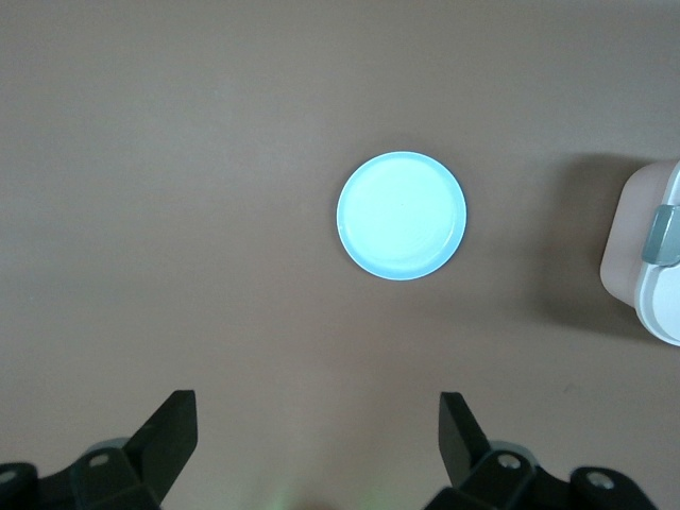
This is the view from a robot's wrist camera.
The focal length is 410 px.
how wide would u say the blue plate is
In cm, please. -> 18.5 cm
